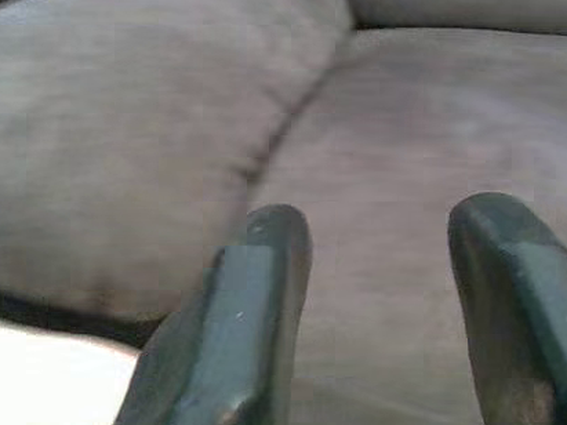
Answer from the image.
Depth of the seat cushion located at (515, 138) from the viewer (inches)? Approximately 18 in.
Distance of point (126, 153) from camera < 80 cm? Yes.
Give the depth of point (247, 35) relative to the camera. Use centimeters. Approximately 52 cm.
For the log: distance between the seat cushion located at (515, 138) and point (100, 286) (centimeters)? Approximately 34 cm.
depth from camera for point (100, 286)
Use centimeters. Approximately 36 cm.
